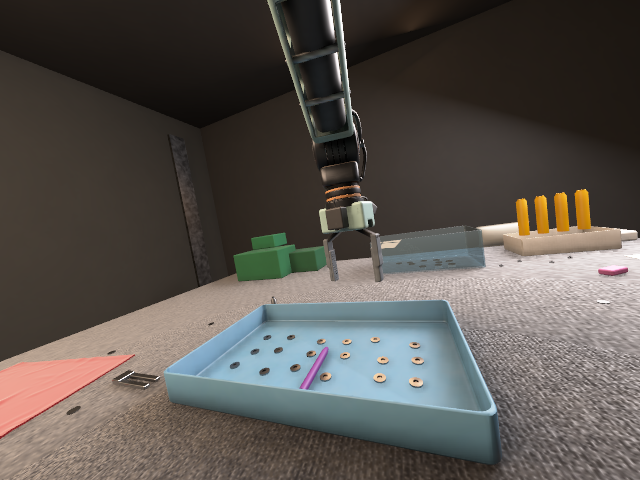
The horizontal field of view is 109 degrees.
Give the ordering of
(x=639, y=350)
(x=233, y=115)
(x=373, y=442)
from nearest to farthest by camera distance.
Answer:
(x=373, y=442) < (x=639, y=350) < (x=233, y=115)

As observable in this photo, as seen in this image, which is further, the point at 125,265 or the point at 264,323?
the point at 125,265

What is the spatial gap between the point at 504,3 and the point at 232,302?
290.4 cm

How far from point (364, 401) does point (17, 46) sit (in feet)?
9.059

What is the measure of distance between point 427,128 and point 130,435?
8.163ft

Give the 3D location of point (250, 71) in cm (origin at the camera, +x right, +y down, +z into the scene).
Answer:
(-62.3, -151.0, 205.1)

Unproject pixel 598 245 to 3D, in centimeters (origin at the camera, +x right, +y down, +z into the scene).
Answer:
(127.7, 2.5, 104.9)

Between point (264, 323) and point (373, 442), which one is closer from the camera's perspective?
point (373, 442)

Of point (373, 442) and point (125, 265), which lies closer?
point (373, 442)

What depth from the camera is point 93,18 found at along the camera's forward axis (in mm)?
1386

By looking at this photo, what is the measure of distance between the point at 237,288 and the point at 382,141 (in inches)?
72.17

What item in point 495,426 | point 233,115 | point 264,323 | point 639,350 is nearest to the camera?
point 495,426

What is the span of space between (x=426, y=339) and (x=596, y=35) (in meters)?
2.610

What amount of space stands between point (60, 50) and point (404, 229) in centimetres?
292.0

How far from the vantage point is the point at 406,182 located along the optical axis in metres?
2.160

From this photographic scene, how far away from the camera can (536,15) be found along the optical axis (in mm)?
1709

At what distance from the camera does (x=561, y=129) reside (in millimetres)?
1737

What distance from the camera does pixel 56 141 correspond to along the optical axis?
1.680 m

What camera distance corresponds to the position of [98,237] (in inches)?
72.31

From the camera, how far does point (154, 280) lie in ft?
7.184

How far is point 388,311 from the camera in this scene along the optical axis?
0.675 metres

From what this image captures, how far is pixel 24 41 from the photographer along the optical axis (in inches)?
57.36

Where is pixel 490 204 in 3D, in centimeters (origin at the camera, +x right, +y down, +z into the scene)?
(145.4, -30.3, 195.1)
